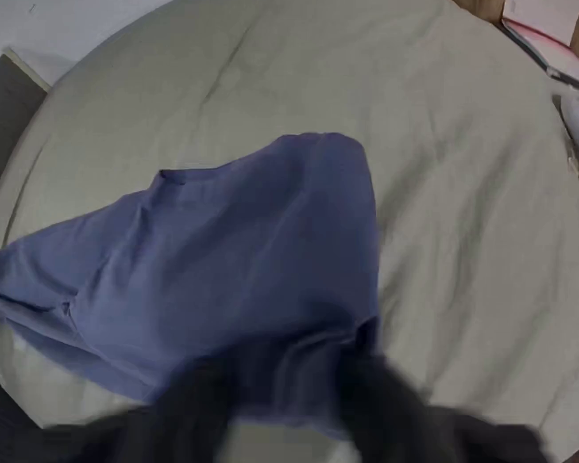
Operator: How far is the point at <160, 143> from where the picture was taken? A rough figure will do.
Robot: 23 cm
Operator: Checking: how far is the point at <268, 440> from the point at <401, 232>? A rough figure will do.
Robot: 16 cm
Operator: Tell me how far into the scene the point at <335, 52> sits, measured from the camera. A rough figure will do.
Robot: 23 cm
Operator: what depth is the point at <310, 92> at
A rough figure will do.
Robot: 21 cm
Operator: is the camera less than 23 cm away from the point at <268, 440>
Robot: Yes
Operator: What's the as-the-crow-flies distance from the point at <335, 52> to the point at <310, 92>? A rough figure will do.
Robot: 8 cm
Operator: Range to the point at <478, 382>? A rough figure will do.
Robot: 11 cm
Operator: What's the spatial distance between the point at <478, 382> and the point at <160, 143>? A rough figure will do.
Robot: 34 cm
